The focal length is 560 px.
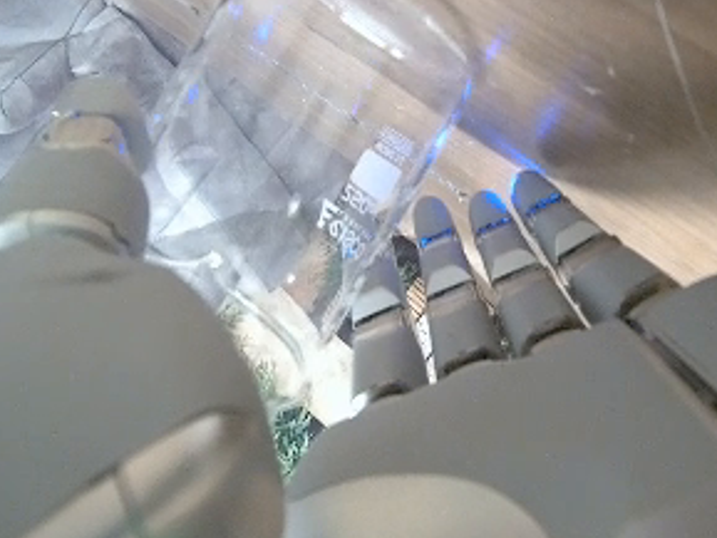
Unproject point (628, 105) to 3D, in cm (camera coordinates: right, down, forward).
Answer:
(5.9, -3.3, 11.1)

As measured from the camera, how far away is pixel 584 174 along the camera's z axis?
167mm

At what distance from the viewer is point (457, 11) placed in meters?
0.127

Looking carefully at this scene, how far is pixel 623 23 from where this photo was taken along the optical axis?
8.9cm

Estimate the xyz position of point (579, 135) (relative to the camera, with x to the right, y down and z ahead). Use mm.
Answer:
(61, -34, 142)

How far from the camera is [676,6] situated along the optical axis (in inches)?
3.01

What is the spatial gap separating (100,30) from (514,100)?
73.0 cm

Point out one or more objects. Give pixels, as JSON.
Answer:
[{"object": "clear glass beaker", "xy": [296, 90]}]

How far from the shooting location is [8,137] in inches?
29.64

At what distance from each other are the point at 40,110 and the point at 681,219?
782 mm

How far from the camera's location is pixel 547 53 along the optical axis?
11.6 cm

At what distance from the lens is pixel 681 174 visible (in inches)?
4.81

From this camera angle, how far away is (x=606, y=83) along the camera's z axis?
0.109 meters
